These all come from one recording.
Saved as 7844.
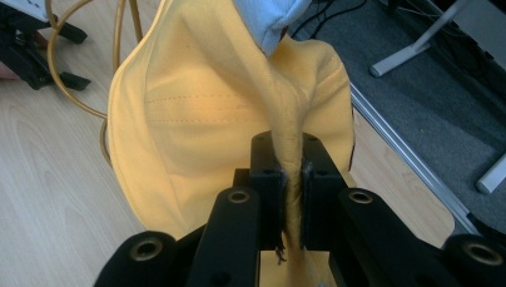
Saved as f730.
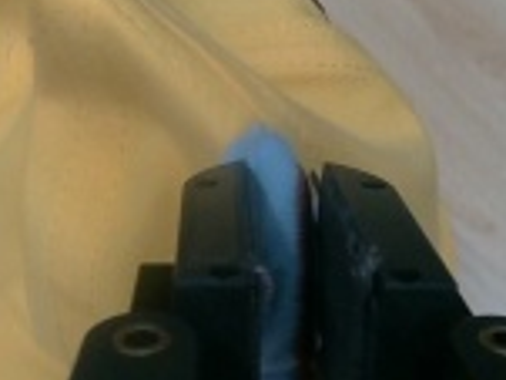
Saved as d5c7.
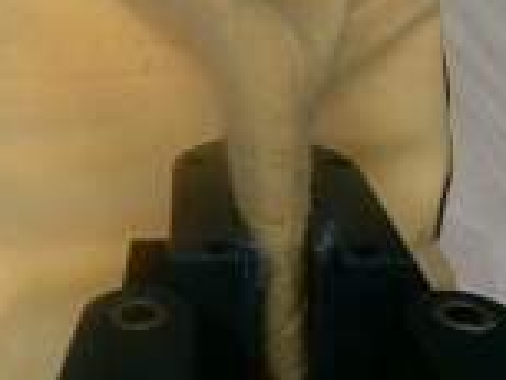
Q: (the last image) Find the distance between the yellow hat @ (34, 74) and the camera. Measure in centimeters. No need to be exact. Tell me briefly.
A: The range from the camera to the yellow hat @ (34, 74) is 14 cm.
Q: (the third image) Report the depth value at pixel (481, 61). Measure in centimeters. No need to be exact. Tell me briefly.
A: In camera coordinates, pixel (481, 61) has a depth of 39 cm.
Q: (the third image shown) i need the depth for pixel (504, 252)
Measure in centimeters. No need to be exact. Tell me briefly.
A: The z-distance from the camera to pixel (504, 252) is 38 cm.
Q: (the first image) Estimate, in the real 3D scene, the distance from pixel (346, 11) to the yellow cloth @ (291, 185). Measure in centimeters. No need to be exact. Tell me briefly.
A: Straight-line distance, pixel (346, 11) to the yellow cloth @ (291, 185): 181 cm.
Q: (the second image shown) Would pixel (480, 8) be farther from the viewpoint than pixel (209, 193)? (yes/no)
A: yes
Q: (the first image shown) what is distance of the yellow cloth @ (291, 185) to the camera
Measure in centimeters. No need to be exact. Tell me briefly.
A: The yellow cloth @ (291, 185) lies at roughly 9 cm from the camera.
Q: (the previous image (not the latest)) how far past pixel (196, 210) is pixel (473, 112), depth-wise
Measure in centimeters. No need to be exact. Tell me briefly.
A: From the viewpoint, pixel (473, 112) is farther than pixel (196, 210) by approximately 22 cm.
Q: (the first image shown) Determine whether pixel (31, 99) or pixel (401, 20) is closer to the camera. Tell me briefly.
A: Comparing pixel (31, 99) and pixel (401, 20), the smaller distance from the camera belongs to pixel (31, 99).
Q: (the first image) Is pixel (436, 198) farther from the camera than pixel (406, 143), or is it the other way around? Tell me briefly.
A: Measured from the camera, the farther of pixel (436, 198) and pixel (406, 143) is pixel (406, 143).
